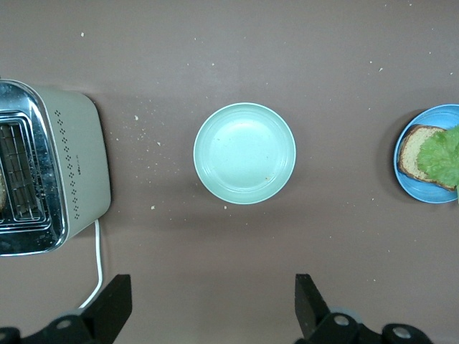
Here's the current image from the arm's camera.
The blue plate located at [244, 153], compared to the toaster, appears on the right side in the image.
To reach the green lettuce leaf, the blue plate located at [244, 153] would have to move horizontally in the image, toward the right.
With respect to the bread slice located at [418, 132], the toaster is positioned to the left in the frame.
